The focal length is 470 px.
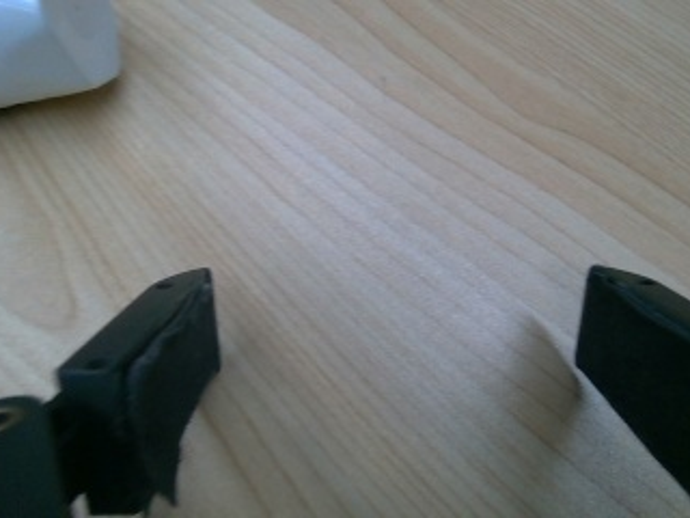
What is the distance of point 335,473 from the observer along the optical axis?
0.314 ft

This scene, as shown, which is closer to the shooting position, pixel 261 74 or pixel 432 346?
pixel 432 346

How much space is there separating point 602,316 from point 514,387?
0.030 metres

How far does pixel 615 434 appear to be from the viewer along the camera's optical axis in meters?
0.100

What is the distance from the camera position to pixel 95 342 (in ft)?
0.211

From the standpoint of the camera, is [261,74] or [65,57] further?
[261,74]

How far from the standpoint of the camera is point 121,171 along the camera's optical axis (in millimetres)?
122

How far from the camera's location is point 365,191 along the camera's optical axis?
12.2 cm

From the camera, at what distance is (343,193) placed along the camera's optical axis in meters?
0.121

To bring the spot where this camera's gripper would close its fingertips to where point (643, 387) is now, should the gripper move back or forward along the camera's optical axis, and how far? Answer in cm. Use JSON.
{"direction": "back", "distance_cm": 4.0}

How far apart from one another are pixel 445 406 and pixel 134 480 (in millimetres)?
63

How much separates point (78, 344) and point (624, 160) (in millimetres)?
146

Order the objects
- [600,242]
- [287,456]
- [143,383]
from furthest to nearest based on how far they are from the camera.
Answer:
[600,242] → [287,456] → [143,383]

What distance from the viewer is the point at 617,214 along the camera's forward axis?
0.121 metres

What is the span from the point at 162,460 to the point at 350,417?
0.143 ft

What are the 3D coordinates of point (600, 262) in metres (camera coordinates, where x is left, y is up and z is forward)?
(-0.064, -0.001, 0.115)

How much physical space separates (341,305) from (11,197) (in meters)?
0.086

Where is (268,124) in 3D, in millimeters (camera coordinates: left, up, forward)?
(21, 37, 129)

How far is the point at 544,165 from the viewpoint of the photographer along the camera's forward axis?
126mm

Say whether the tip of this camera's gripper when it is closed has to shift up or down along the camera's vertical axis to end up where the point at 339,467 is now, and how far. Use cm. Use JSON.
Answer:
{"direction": "down", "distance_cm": 3.6}

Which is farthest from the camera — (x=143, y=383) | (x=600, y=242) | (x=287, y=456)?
(x=600, y=242)

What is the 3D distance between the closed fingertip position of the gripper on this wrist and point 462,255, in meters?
0.019

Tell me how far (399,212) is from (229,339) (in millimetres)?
52

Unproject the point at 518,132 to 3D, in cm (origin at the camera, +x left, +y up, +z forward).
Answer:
(-4.9, 3.5, 13.0)

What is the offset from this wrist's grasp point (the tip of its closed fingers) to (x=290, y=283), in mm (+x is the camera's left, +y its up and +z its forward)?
(25, 1, -1)

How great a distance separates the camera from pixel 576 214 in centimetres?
12.0

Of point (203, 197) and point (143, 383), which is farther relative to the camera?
point (203, 197)
